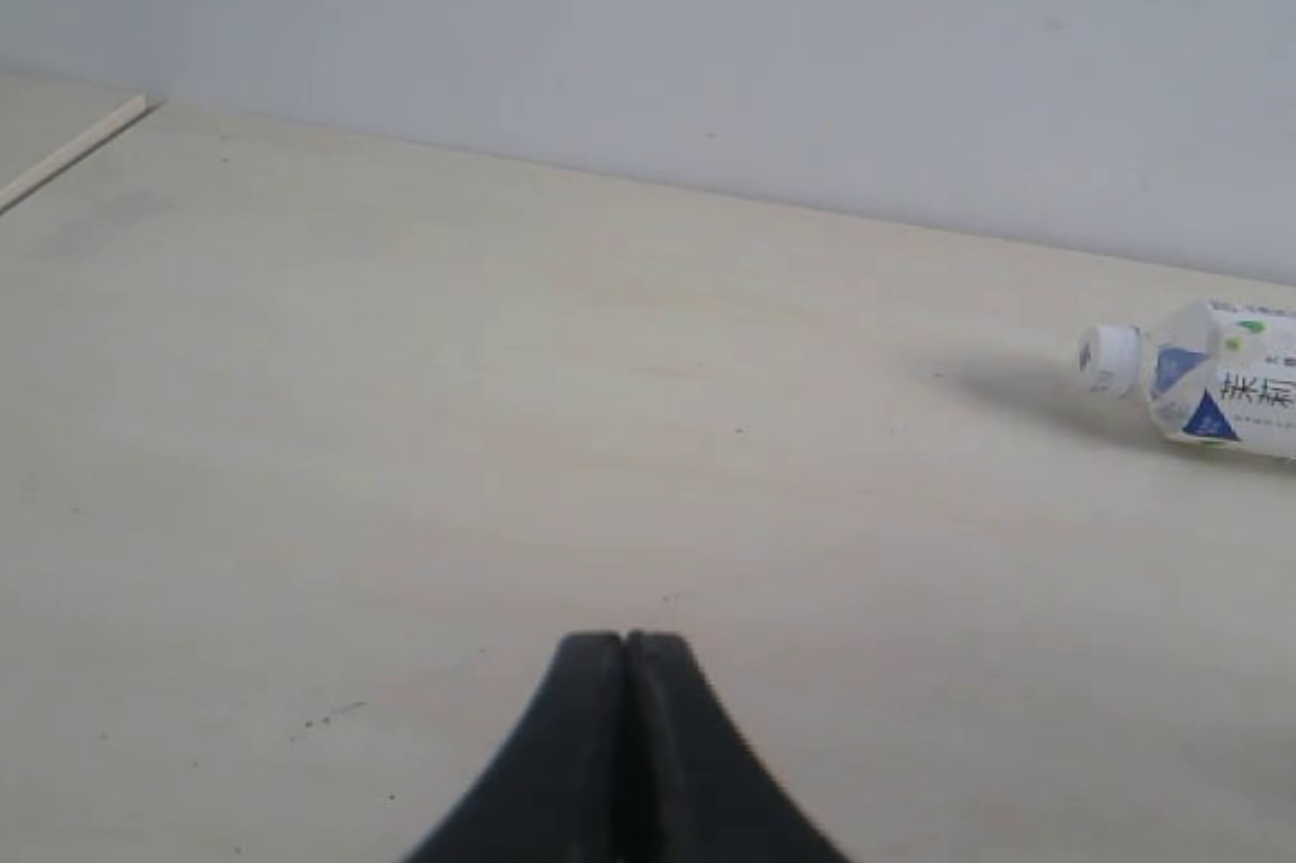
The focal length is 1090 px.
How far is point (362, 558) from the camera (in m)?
0.383
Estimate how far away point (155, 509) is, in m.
0.394
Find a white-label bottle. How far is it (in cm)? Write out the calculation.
Position in the image: (1241, 382)
Endpoints: (1202, 445), (1221, 301)
Apparent size = √((1221 − 1202)² + (445 − 301)²) = 145 px
Real size ≈ 6.1 cm
Depth = focal length × real size / apparent size = 1090 × 6.1 / 145 = 45.9 cm
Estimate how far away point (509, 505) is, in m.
0.414
